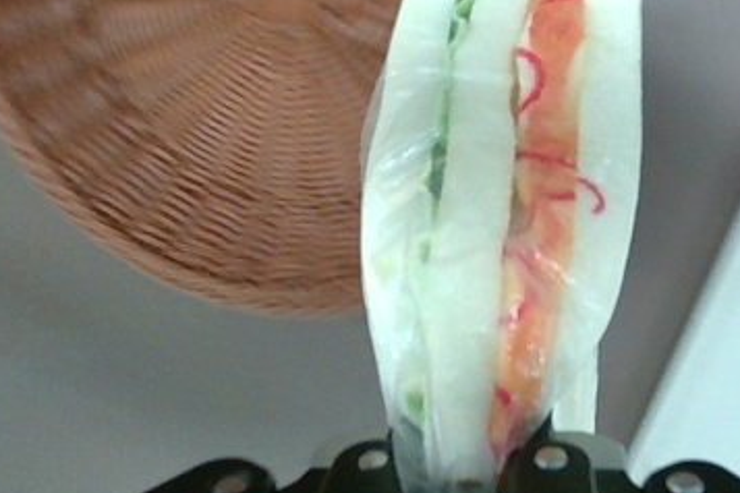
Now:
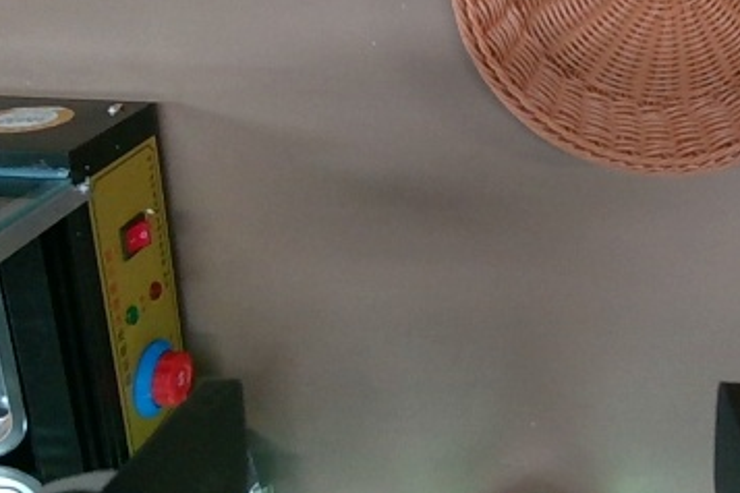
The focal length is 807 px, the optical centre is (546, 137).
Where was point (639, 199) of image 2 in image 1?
[197, 303]
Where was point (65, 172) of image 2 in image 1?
out of view
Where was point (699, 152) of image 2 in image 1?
[245, 275]
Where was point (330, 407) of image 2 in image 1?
out of view
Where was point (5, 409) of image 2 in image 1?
out of view
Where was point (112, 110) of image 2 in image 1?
out of view
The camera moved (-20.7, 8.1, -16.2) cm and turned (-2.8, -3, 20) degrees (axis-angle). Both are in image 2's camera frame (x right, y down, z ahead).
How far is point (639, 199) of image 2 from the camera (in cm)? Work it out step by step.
Same point in image 1: (197, 303)
Lens distortion: small
Corrected for the turn = (197, 303) rotated by (2.8, 3, -20) degrees = (317, 359)
Disparity in x = 317 − 639 = -322 px
Pixels from centre = 317 − 546 = -229 px
Depth = (focal length × move right − pixels from centre × move ahead) ÷ disparity = (807 × (-20.7) − (-229) × (-16.2)) ÷ (-322) = (-16704.9 − 3709.8) ÷ (-322) = -20414.7 ÷ (-322) = 63.4 cm
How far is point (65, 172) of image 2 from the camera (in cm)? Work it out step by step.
Same point in image 1: out of view, so can't triangulate
Estimated depth ≈ 50.4 cm
